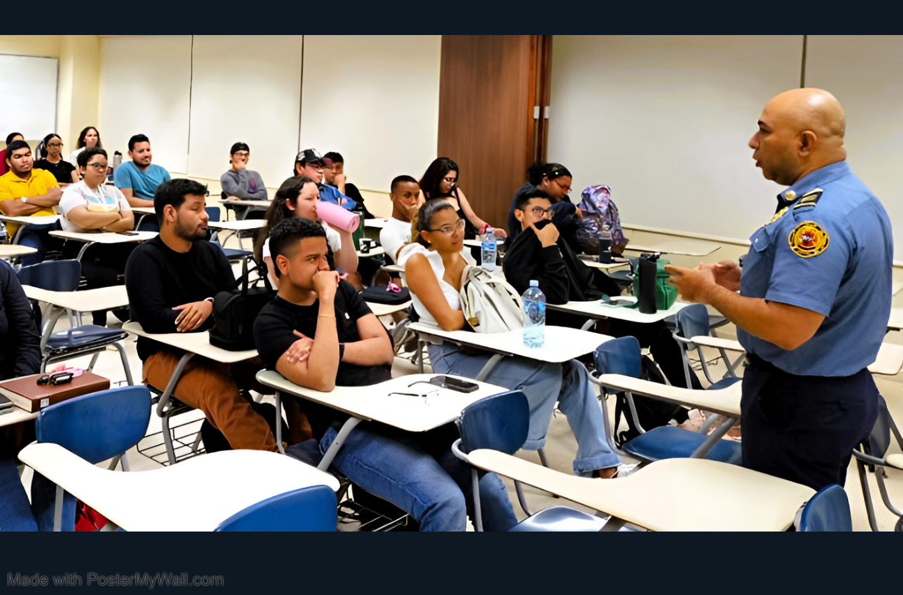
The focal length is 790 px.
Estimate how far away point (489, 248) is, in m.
4.918
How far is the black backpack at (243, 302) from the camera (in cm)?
304.1
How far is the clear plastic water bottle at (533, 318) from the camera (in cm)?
379.3
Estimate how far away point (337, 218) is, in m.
4.504
